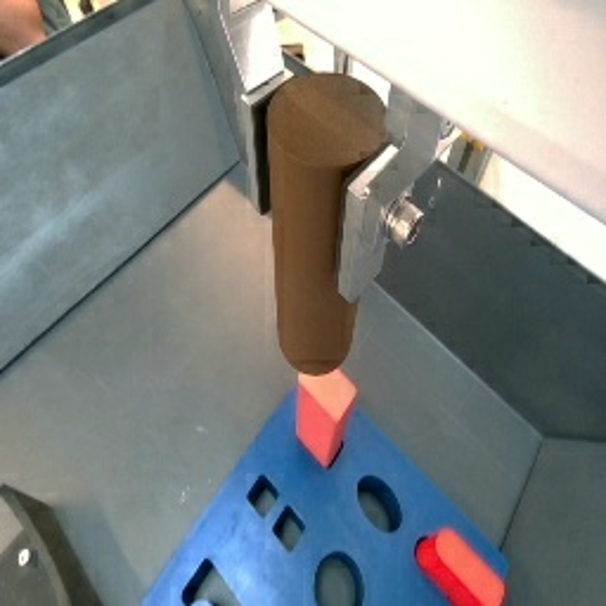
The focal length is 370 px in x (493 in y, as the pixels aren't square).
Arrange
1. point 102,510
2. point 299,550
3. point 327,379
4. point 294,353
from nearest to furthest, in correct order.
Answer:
1. point 294,353
2. point 327,379
3. point 299,550
4. point 102,510

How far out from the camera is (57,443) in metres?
0.411

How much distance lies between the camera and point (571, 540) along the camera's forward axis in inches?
13.03

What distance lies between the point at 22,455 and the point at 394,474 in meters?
0.401

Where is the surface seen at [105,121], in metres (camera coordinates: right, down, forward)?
(-0.257, -0.183, 0.493)

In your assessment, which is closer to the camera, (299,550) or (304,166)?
(304,166)

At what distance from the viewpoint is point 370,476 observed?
356mm

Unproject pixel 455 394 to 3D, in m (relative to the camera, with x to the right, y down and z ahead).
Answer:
(0.191, 0.082, 0.441)

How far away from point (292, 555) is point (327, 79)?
0.984ft

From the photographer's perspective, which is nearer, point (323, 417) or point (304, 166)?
point (304, 166)

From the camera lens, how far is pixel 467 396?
1.444 feet

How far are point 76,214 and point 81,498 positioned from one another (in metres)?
0.266

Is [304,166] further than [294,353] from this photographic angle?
No

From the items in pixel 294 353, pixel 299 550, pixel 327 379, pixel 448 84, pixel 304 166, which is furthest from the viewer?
pixel 299 550

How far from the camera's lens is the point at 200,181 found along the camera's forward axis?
564 millimetres

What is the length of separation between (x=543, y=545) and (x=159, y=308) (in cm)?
46.6

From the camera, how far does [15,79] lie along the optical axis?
0.441 metres

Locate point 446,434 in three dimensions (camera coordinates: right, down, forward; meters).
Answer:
(0.172, 0.113, 0.421)

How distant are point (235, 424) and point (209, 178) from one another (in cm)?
29.8

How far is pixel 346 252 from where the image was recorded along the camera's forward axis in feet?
0.394

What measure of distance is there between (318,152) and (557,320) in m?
0.352

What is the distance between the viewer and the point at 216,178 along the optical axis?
1.899 ft

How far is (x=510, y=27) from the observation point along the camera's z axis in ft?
0.198
